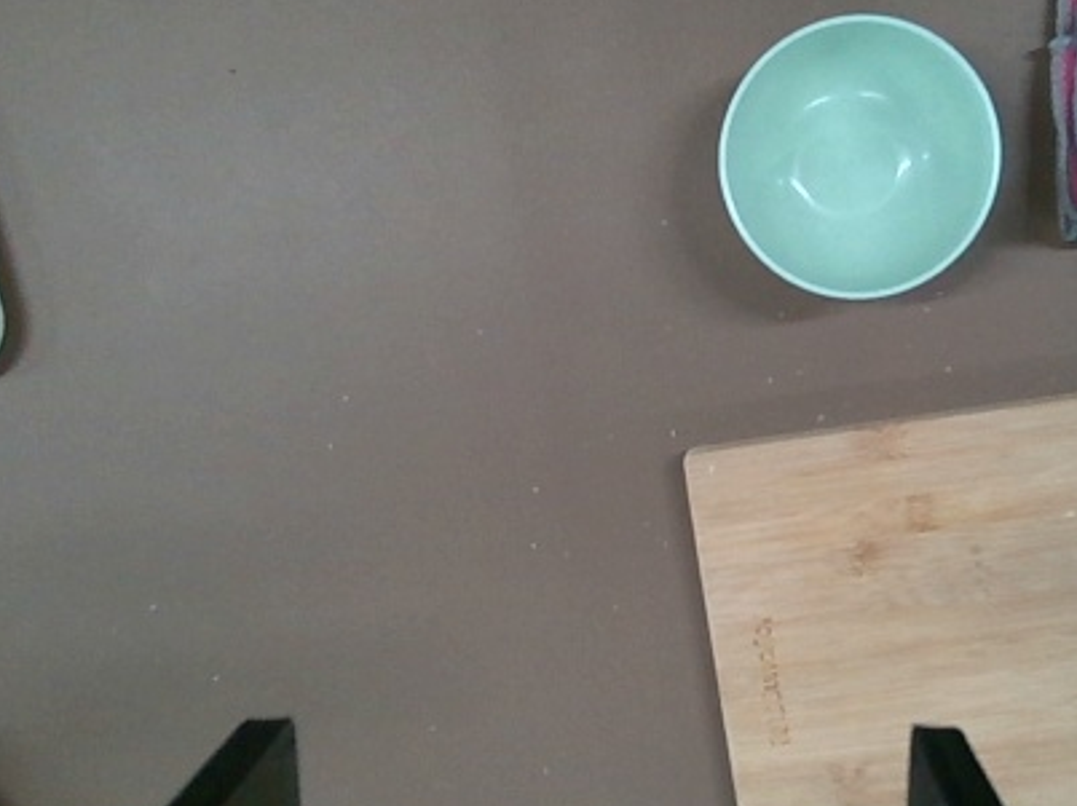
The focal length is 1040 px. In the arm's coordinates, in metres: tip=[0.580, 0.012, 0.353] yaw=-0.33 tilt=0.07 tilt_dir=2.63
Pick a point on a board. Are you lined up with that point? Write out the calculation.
Board: pixel (971, 641)
Spot straight below the gripper: (702, 419)
Gap right in the picture: about 0.132 m
Gap up in the picture: about -0.110 m
Picture right, in the arm's axes = (cos(yaw), sin(yaw)) = (cos(-0.33), sin(-0.33)) = (0.946, -0.324)
Picture up, in the arm's axes = (-sin(yaw), cos(yaw)) = (0.324, 0.946)
Move = gap right * picture right + gap up * picture up = 0.132 * (0.946, -0.324) + (-0.110) * (0.324, 0.946) = (0.089, -0.147) m
New position = tip + move = (0.580, 0.012) + (0.089, -0.147) = (0.669, -0.135) m
Length of the move = sqrt(0.089^2 + (-0.147)^2) = 0.172 m
Lined up (within 0.02 m)? 0.172 >= 0.02, so no
